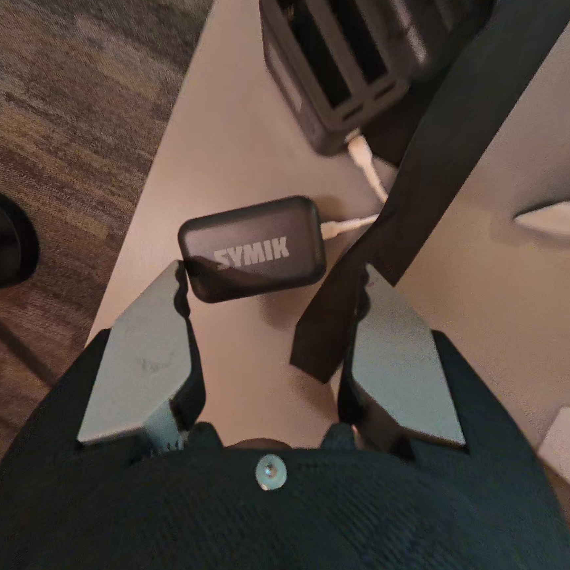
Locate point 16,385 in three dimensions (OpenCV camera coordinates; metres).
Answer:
(-1.157, 0.433, 1.091)

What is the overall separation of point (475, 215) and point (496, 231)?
20mm

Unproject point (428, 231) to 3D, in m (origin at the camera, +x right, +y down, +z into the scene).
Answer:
(0.102, -0.038, 0.196)

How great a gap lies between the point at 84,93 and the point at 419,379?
122.2cm

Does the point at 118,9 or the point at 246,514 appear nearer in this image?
the point at 246,514

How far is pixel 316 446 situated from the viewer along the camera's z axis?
239 mm

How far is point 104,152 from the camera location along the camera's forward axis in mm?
884

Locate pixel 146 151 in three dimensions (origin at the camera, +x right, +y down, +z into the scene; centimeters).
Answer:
(-47.6, -45.6, 88.9)

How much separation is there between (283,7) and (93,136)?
1.051m

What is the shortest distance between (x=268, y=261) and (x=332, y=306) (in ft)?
0.287

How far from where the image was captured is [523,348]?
218 millimetres

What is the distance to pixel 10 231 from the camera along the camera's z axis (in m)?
0.868

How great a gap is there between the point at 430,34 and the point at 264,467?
17.8cm

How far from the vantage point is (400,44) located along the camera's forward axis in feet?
0.429

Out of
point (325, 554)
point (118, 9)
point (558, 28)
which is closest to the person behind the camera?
point (325, 554)

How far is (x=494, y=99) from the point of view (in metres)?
0.178

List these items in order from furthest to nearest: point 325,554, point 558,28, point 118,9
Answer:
point 118,9 → point 558,28 → point 325,554

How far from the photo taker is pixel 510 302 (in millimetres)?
209

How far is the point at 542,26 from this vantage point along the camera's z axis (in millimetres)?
169

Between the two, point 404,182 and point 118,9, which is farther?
point 118,9

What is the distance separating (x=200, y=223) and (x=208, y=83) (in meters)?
0.106

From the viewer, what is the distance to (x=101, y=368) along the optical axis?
72 mm

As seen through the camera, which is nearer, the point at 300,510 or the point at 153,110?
the point at 300,510
